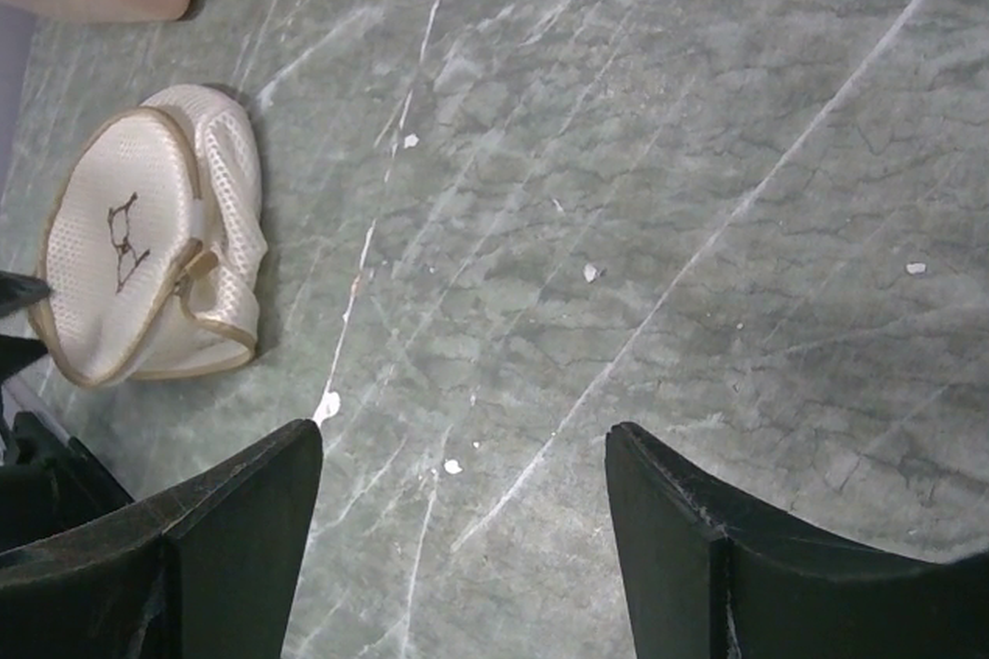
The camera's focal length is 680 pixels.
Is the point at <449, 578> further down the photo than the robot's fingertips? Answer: Yes
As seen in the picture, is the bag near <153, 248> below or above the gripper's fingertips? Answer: Above
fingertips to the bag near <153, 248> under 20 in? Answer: Yes
